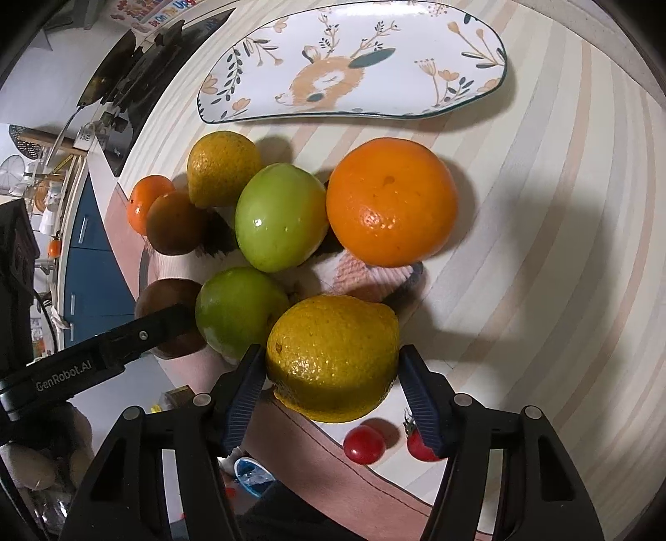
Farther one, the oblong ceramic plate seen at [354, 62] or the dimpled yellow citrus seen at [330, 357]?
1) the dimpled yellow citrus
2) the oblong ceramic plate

2) the oblong ceramic plate

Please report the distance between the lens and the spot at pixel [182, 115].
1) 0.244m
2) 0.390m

1) 0.244m

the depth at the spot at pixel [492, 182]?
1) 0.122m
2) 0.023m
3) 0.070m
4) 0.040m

1) 0.122m

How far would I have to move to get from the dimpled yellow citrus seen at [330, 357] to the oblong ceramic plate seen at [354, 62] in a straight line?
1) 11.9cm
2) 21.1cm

2) 21.1cm

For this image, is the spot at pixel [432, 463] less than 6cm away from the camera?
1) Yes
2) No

2) No

